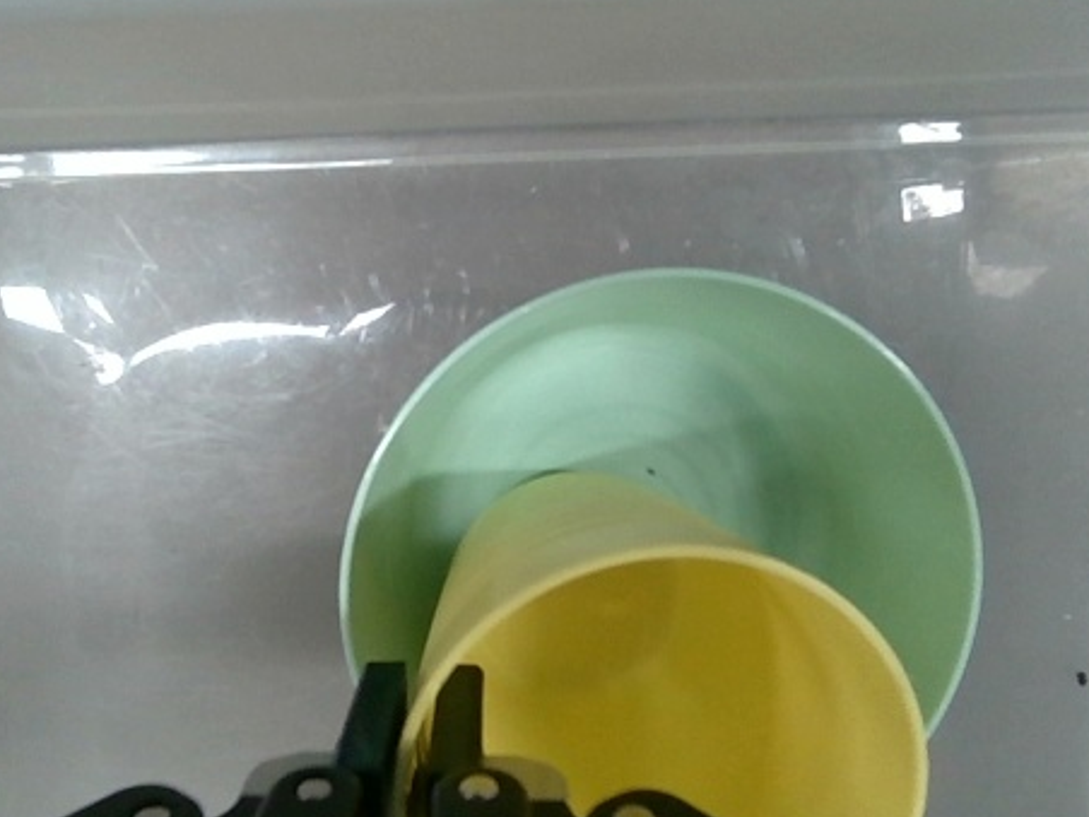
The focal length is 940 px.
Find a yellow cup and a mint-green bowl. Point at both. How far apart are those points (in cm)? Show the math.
Yellow cup: pixel (658, 656), depth ≈ 21.0 cm
Mint-green bowl: pixel (723, 391), depth ≈ 21.3 cm
Gap across the image ≈ 6.2 cm
Depth gap = 21.3 − 21.0 = 0.3 cm
Total distance = √(gap across the image² + depth gap²) = √(6.2² + 0.3²) = 6.2 cm
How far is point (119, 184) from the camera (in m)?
0.20
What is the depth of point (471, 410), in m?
0.21
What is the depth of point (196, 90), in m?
0.16
